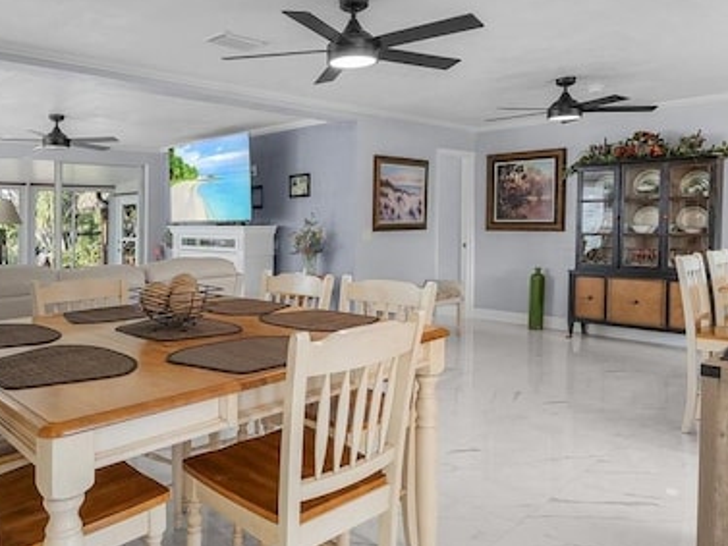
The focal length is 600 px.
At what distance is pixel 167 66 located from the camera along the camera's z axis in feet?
13.4

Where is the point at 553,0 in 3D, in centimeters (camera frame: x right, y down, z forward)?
(95, -139, 310)

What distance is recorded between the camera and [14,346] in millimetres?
1697

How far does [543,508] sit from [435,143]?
487cm

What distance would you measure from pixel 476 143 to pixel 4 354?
6497 mm

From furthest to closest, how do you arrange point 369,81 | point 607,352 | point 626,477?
point 607,352
point 369,81
point 626,477

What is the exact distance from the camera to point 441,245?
7336 mm

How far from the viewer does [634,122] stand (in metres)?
6.22

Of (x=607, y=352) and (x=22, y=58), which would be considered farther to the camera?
(x=607, y=352)

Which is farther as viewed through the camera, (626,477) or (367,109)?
(367,109)

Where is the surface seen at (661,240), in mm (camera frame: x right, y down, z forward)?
(2677, -327, 5895)

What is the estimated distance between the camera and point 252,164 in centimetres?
722

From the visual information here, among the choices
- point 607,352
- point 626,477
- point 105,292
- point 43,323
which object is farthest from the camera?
point 607,352

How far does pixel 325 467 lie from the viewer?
170cm

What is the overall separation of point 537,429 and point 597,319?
9.22 feet

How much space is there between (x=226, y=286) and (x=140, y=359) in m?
2.38

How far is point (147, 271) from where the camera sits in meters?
3.65

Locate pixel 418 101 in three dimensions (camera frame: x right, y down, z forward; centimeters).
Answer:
(49, -165, 568)

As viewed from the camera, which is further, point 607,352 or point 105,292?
point 607,352

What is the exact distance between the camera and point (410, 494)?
7.17 feet

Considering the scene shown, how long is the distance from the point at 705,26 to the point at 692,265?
139cm

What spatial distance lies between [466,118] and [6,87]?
15.2 feet

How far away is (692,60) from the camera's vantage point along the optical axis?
4.42 meters
